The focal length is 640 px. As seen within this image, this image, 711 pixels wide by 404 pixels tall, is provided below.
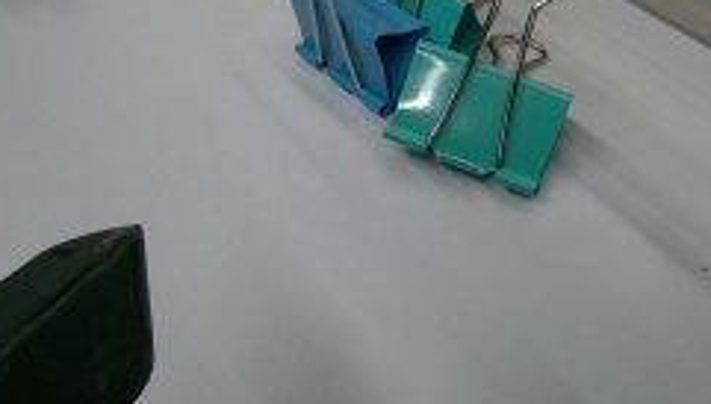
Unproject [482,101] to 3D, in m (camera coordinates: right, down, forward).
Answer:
(0.032, -0.025, 0.160)

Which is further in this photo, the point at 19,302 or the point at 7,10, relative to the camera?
the point at 7,10

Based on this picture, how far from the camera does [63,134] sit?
20.5cm

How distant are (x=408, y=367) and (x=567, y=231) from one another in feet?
0.168

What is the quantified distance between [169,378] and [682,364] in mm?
112

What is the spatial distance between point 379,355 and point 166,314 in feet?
0.177

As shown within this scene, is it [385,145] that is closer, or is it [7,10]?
[385,145]

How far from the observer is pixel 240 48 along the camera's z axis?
21.6 centimetres

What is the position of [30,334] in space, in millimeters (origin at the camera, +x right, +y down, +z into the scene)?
(-31, 13, 64)

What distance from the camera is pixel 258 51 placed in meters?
0.213

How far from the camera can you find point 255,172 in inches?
7.17

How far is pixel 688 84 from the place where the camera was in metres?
0.174

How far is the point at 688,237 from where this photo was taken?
14.7cm

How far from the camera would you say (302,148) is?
0.604 ft

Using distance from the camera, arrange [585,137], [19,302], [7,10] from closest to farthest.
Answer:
1. [19,302]
2. [585,137]
3. [7,10]

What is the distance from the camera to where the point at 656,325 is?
0.136m

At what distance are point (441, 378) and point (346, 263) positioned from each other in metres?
0.037

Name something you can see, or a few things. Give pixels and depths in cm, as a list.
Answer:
- blue binder clip (355, 25): 17.1 cm
